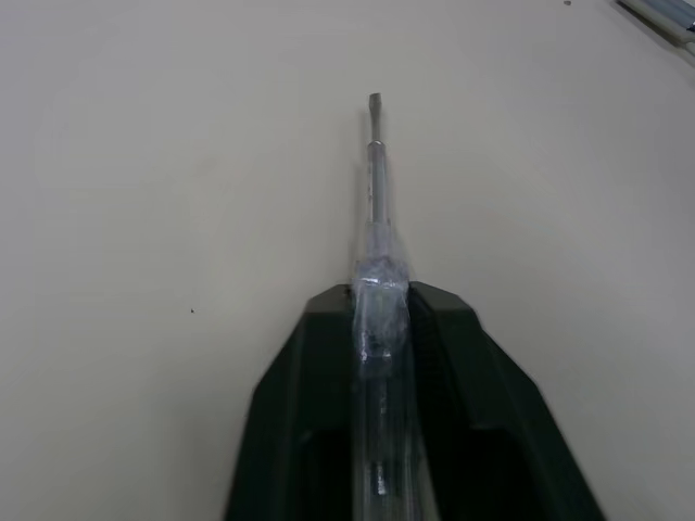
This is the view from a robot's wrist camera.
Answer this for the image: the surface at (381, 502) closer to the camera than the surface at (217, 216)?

Yes.

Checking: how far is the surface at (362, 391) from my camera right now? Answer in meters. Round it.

0.08 metres.

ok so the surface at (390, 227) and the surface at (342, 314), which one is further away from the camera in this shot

The surface at (390, 227).

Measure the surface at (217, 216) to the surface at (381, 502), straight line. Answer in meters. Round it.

0.08 metres.

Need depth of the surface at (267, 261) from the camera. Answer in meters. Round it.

0.11 metres.

